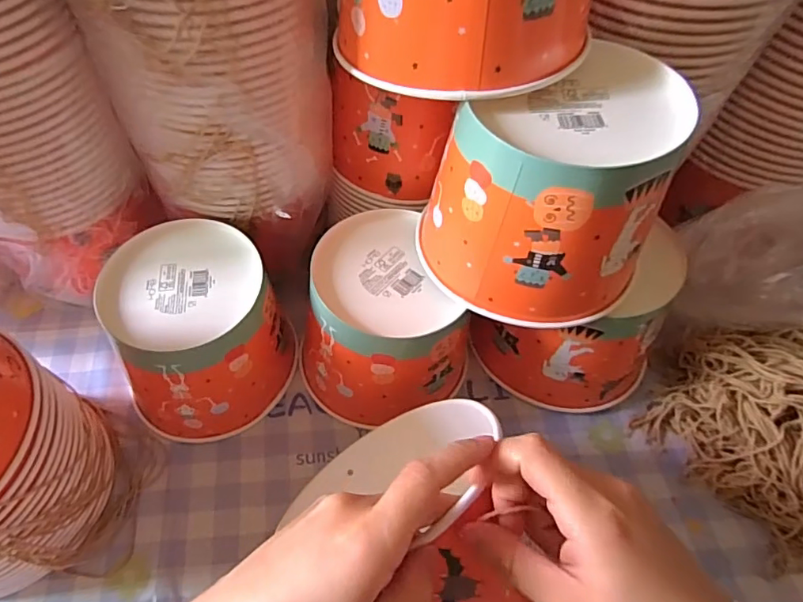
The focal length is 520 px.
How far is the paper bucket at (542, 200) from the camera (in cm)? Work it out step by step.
Endpoints: (609, 41), (490, 318)
Real size ~ 20.7 cm
Size in pixels = sqrt((609 - 490)**2 + (318 - 41)**2) = 301 px
Distance from the camera = focal length * real size / size in pixels = 520 * 20.7 / 301 = 35.8 cm
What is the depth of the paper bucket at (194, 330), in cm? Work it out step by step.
Endpoints: (151, 226), (242, 432)
Real size ~ 19.6 cm
Size in pixels = sqrt((242 - 151)**2 + (432 - 226)**2) = 225 px
Distance from the camera = focal length * real size / size in pixels = 520 * 19.6 / 225 = 45.3 cm
